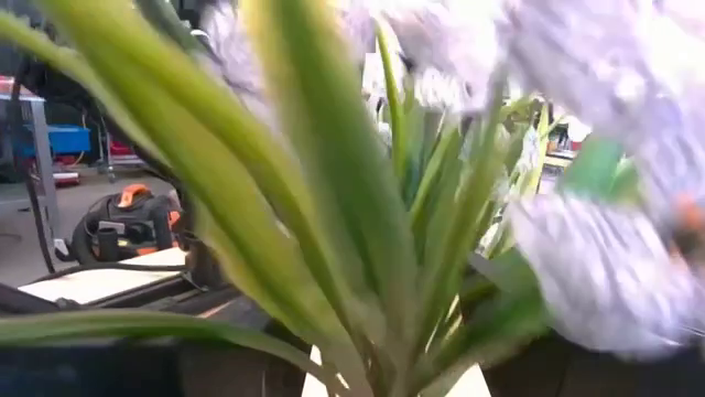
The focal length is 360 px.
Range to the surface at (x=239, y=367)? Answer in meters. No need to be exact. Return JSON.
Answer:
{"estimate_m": 0.05}
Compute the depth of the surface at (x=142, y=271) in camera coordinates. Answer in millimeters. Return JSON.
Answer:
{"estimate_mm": 447}
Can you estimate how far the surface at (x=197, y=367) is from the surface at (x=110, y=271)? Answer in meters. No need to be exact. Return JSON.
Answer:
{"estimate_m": 0.50}
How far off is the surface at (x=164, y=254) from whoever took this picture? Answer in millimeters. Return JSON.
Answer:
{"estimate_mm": 507}
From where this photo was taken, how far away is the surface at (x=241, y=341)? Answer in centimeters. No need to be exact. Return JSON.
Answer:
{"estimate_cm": 6}
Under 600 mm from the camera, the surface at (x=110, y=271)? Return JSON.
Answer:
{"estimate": true}
